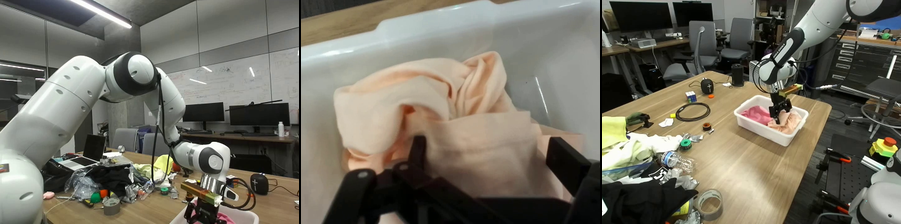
Distance from camera to the peach shirt seen at x=368, y=118: does it exceed 57 millimeters?
yep
Looking at this photo, what's the depth of the white container seen at x=430, y=26?
141 millimeters
What depth would a depth sensor at the camera report for the surface at x=315, y=87?
153 millimeters
Pick the farther one: the surface at x=396, y=151 or the surface at x=354, y=175.
the surface at x=396, y=151
